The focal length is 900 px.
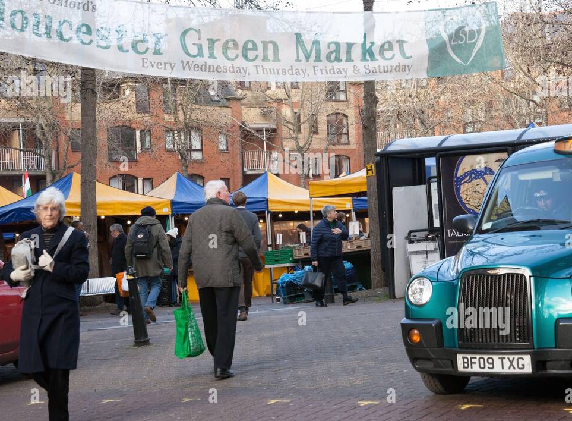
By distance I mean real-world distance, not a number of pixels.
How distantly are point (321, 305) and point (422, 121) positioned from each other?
1219 inches

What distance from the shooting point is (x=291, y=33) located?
13340 mm

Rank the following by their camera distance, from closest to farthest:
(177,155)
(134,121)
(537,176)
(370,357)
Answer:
(537,176)
(370,357)
(134,121)
(177,155)

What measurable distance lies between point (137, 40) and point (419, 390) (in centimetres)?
747

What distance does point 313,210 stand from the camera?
26698 mm

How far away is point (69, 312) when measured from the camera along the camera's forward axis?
631 centimetres

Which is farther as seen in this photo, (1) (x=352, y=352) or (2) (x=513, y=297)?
(1) (x=352, y=352)

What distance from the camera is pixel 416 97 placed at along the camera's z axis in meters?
48.3

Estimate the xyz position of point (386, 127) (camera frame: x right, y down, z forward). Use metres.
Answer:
(5.75, -4.75, 51.31)

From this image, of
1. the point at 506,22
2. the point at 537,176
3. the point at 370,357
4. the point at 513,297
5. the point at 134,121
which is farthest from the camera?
the point at 134,121

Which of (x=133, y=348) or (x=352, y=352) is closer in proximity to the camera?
(x=352, y=352)

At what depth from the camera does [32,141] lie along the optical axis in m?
57.1

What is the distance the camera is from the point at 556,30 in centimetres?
2732

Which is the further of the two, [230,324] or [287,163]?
[287,163]

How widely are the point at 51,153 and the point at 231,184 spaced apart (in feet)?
54.3

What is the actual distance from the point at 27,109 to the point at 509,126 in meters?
23.5

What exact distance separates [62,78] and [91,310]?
24.3ft

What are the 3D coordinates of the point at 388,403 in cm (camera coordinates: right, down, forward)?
(79, 150, 701)

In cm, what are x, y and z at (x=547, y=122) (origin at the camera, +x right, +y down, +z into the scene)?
(1178, -395, 4024)

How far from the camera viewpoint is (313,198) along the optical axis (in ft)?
83.9

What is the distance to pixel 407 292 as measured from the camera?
6.97 meters

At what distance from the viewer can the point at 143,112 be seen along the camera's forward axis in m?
48.8

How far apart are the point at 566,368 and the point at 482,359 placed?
23.2 inches
